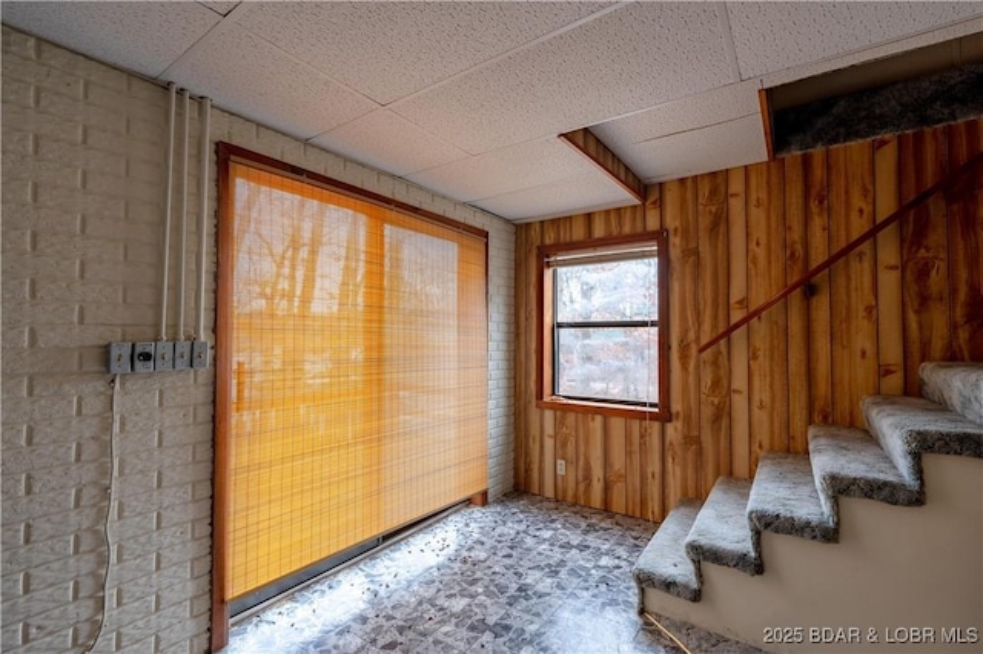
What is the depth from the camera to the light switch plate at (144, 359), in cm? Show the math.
Opposite edges: (143, 341), (143, 372)
True span across the view ≈ 11.6 cm
Span in pixels = 372 - 341 = 31 px
Focal length ≈ 430 px
Depth = focal length * true span / span in pixels = 430 * 11.6 / 31 = 160.9 cm
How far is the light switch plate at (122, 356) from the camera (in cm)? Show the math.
Opposite edges: (120, 342), (120, 374)
True span across the view ≈ 11.9 cm
Span in pixels = 374 - 342 = 32 px
Depth = focal length * true span / span in pixels = 430 * 11.9 / 32 = 159.9 cm
